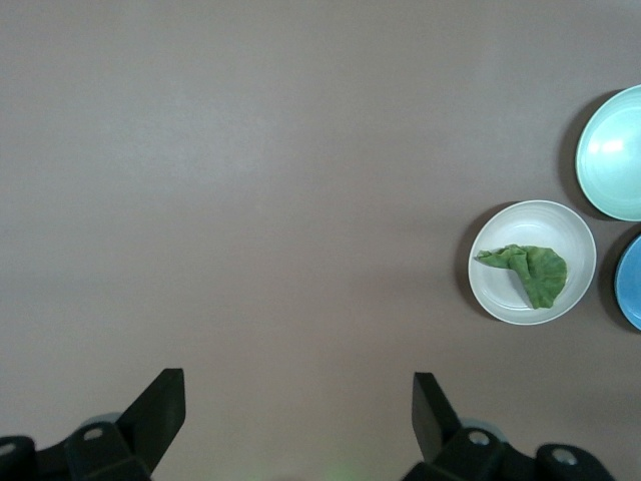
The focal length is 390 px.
<question>Would the plate located at (531, 222) go between two walls 300 mm apart?</question>
<answer>Yep.</answer>
<question>Range to the plate located at (531, 222)?</question>
<answer>In this image, the depth of the plate located at (531, 222) is roughly 599 mm.</answer>
